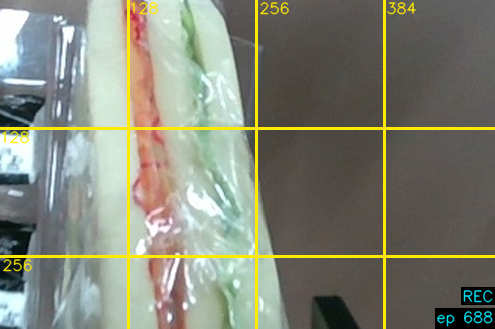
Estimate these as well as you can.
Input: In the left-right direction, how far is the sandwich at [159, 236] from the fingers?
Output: Right: 4 mm
